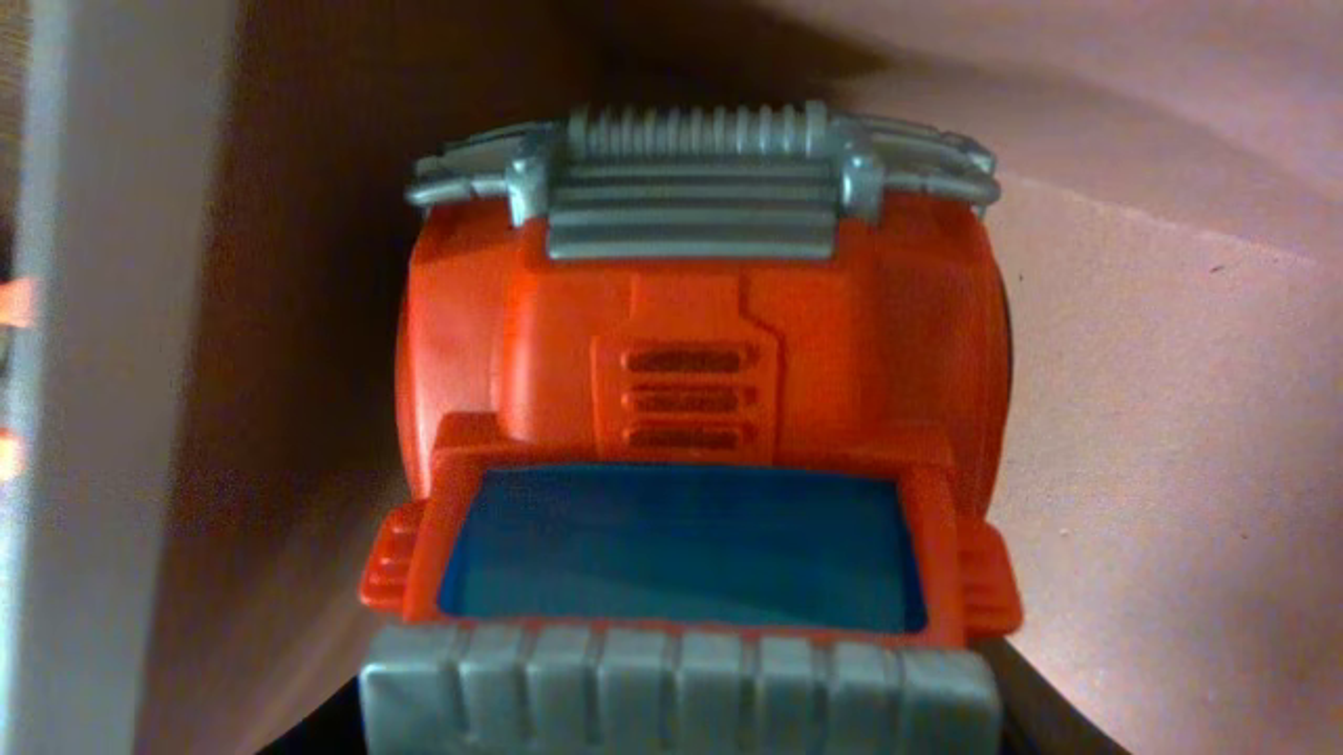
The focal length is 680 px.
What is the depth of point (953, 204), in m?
0.071
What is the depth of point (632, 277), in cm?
6.1
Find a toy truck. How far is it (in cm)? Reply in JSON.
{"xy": [687, 569], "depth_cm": 5.9}
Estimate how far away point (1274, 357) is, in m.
0.107
